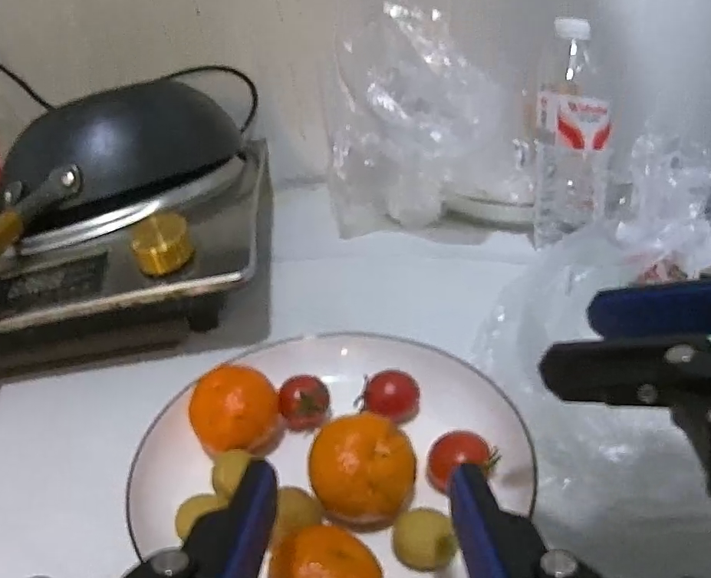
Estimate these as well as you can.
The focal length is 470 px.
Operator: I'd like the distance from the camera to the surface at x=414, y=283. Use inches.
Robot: Around 15.3 inches.
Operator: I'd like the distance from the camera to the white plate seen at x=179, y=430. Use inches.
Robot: Around 8.3 inches.
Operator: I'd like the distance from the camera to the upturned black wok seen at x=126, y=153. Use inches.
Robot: Around 15.0 inches.
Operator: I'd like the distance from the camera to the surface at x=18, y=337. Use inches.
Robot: Around 11.7 inches.
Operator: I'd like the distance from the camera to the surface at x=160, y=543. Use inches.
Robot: Around 6.1 inches.
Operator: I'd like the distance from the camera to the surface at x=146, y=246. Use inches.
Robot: Around 10.4 inches.
